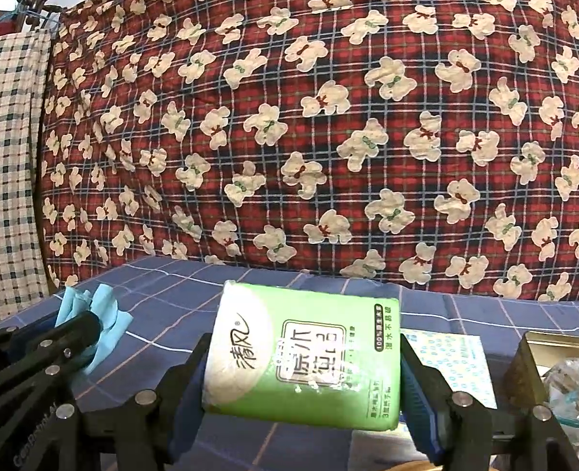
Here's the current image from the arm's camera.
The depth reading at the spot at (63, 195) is 68.7 cm.
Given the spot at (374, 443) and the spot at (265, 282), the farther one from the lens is the spot at (265, 282).
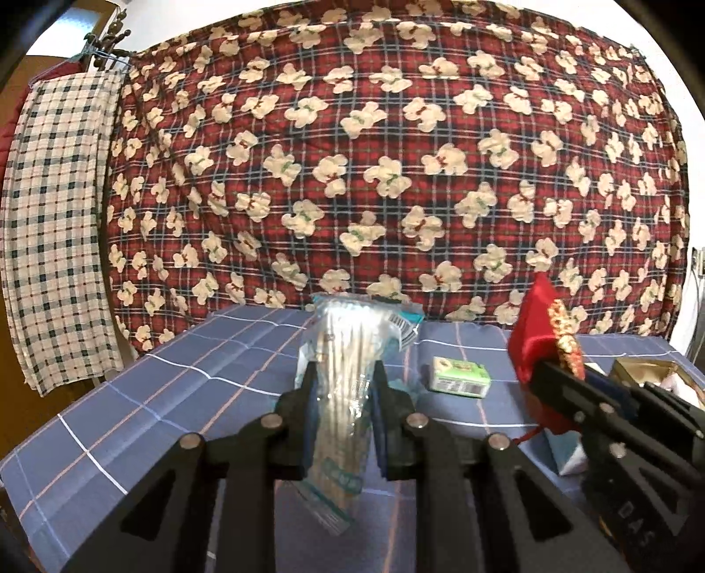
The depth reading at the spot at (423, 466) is 6.1 cm.
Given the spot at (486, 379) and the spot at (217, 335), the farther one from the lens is the spot at (217, 335).
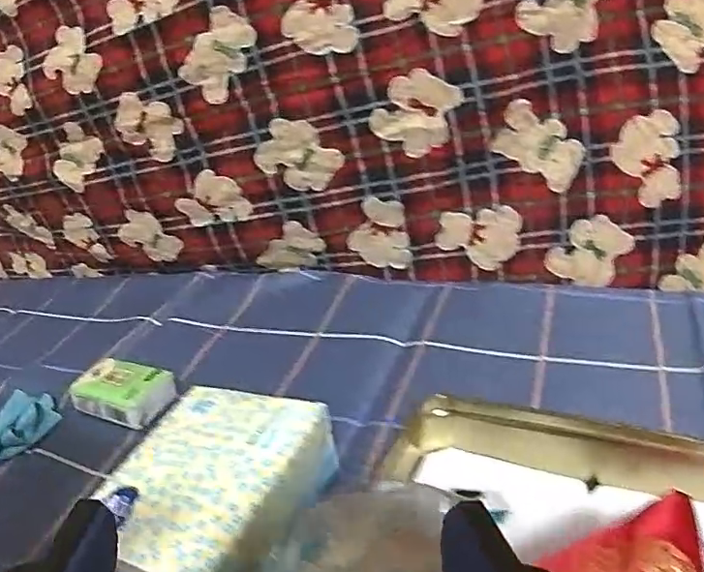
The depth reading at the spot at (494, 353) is 42.3 cm.
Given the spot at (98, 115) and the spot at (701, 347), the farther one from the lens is the spot at (98, 115).
